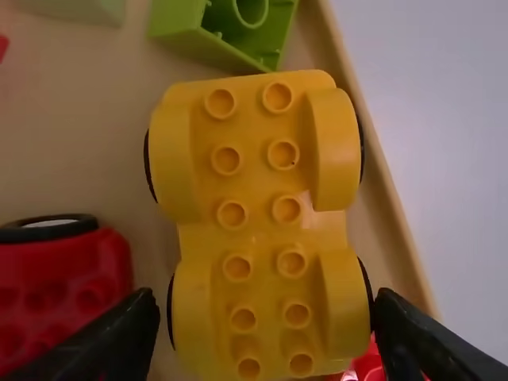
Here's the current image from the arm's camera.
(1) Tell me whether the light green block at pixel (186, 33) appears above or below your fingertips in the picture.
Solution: above
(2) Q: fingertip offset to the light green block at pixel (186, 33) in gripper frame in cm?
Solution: 2.1 left, 7.5 up, 2.5 forward
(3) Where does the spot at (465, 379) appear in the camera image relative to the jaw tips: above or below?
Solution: below
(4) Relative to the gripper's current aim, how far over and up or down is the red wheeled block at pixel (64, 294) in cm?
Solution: 6.2 left, 0.2 up
